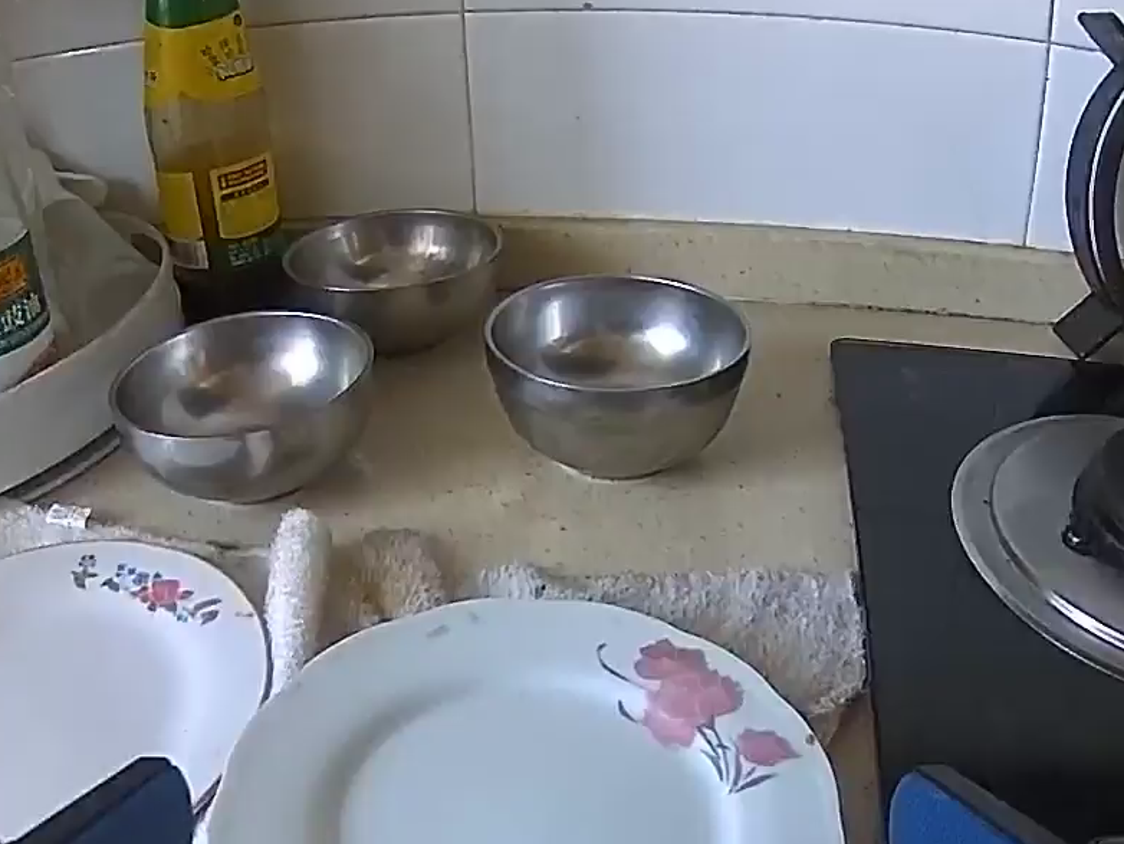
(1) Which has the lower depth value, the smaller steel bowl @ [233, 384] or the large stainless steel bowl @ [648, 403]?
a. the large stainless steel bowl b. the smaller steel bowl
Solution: a
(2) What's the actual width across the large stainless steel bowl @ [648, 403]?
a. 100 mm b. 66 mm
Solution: a
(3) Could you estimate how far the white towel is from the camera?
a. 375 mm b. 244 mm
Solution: a
